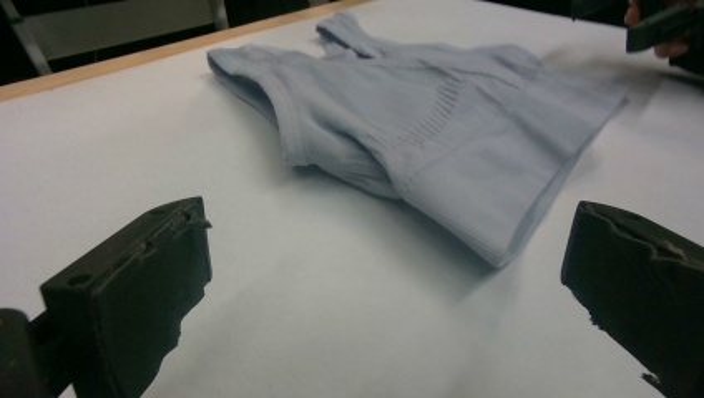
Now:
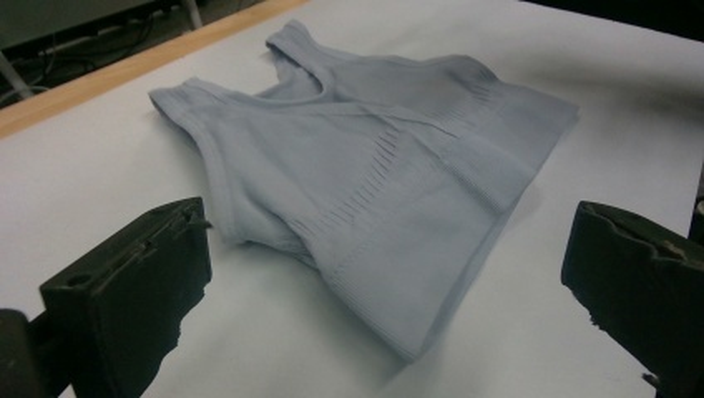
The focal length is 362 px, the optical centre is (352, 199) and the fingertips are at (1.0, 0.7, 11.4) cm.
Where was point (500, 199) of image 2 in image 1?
[566, 145]
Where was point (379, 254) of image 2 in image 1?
[452, 172]
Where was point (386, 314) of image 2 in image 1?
[467, 215]
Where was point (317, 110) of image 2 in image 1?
[378, 62]
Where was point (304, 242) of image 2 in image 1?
[375, 155]
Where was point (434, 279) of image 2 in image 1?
[506, 204]
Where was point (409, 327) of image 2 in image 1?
[491, 232]
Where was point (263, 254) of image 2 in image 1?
[323, 183]
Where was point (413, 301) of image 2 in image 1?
[490, 214]
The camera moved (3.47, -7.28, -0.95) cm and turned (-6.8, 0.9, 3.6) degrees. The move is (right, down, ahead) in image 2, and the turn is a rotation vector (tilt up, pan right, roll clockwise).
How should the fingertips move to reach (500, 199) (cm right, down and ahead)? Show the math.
Match in image 1: (566, 145)
Lens distortion: small
Corrected for the turn = (566, 145) rotated by (6.8, -0.9, -3.6) degrees = (559, 87)
Shift in y = 87 - 199 = -112 px
Pixels from centre = 87 - 199 = -112 px
Depth = (focal length * move down - pixels from centre * move ahead) / shift = (362 * (-7.28) - (-112) * (-0.95)) / (-112) = (-2635.36 - 106.4) / (-112) = -2741.76 / (-112) = 24.5 cm
Right of the camera = (x - centre x) * depth / focal length = (500 - 352) * 24.5 / 362 = 10.0 cm
Down from the camera = (y - centre y) * depth / focal length = (199 - 199) * 24.5 / 362 = 0.0 cm
Offset = (right, down, depth) - fingertips = (10.0, 0.0, 24.5) - (1.0, 0.7, 11.4) = (9.0, -0.7, 13.1) cm
Between the fingers? no
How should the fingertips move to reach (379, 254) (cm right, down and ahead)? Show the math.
Match in image 1: (452, 172)
Lens distortion: small
Corrected for the turn = (452, 172) rotated by (6.8, -0.9, -3.6) degrees = (444, 122)
Shift in y = 122 - 254 = -132 px
Pixels from centre = 122 - 199 = -77 px
Depth = (focal length * move down - pixels from centre * move ahead) / shift = (362 * (-7.28) - (-77) * (-0.95)) / (-132) = (-2635.36 - 73.15) / (-132) = -2708.51 / (-132) = 20.5 cm
Right of the camera = (x - centre x) * depth / focal length = (379 - 352) * 20.5 / 362 = 1.5 cm
Down from the camera = (y - centre y) * depth / focal length = (254 - 199) * 20.5 / 362 = 3.1 cm
Offset = (right, down, depth) - fingertips = (1.5, 3.1, 20.5) - (1.0, 0.7, 11.4) = (0.5, 2.4, 9.1) cm
Between the fingers? no
